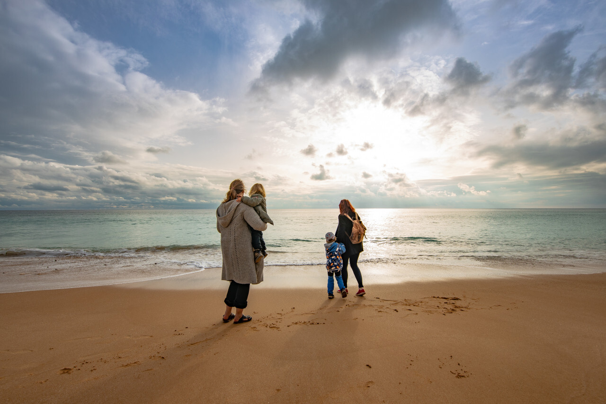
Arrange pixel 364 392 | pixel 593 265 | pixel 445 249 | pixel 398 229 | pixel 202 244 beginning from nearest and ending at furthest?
pixel 364 392, pixel 593 265, pixel 445 249, pixel 202 244, pixel 398 229

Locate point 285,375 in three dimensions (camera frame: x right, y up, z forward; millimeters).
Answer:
(-205, -2058, 2924)

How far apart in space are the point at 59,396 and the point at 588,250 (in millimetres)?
23069

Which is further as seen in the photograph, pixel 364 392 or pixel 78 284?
pixel 78 284

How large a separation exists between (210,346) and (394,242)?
17.8 metres

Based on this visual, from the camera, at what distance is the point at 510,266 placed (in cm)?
1020

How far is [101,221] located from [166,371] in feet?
181

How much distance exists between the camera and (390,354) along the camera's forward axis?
3.33 meters

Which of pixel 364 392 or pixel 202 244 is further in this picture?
pixel 202 244

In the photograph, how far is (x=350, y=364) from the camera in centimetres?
311

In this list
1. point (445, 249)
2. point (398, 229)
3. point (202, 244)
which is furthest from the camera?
point (398, 229)

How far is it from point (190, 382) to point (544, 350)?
4.68 metres

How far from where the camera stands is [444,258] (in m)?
12.2

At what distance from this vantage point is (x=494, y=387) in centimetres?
268

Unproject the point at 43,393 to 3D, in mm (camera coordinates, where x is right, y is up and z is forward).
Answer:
(-2774, -2052, 2635)

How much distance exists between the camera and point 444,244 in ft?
58.4

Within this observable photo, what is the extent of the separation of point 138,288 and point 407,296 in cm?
716

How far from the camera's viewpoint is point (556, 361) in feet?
10.4

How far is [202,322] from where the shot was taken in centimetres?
453

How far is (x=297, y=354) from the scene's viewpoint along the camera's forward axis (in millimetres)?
3355

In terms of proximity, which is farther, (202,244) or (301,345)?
(202,244)

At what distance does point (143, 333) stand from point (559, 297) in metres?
8.81

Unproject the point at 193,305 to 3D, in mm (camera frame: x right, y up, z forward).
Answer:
(-2412, -2292, 5441)
